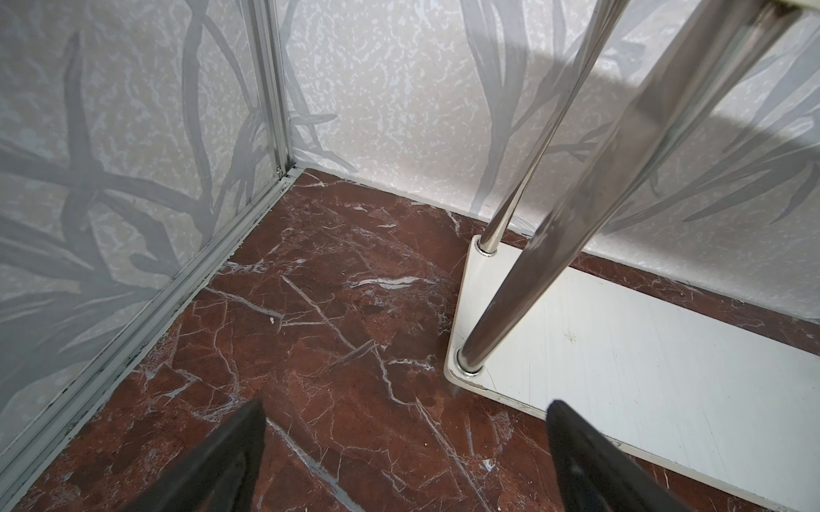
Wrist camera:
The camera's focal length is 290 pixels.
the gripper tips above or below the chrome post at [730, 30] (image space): below
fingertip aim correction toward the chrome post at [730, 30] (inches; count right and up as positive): [+3.8, +4.1]
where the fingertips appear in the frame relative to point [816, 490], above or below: above
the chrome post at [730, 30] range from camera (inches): 3.4
